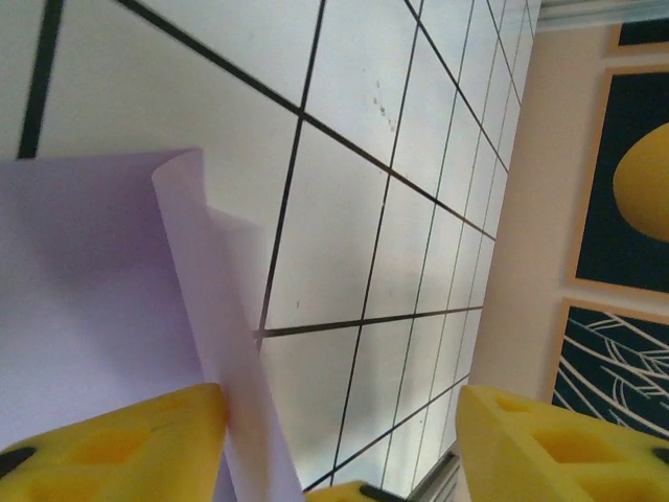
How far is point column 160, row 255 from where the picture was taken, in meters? 0.135 meters
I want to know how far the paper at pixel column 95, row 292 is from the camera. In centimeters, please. 11.9 centimeters
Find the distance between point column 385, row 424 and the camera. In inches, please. 13.4 inches
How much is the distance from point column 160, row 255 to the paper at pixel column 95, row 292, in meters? 0.023 meters
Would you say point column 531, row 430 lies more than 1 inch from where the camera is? yes
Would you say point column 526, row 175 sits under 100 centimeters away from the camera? yes
